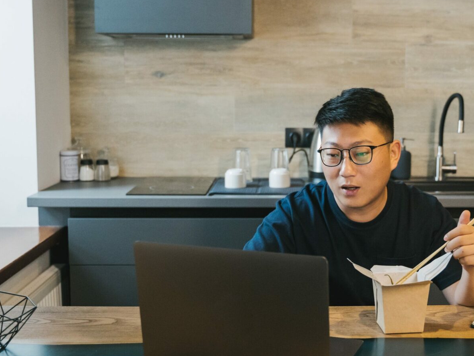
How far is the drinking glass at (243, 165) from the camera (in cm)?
271.9
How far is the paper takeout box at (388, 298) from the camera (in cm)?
115.3
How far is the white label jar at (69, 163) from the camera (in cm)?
261.5
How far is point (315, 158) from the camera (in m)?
2.648
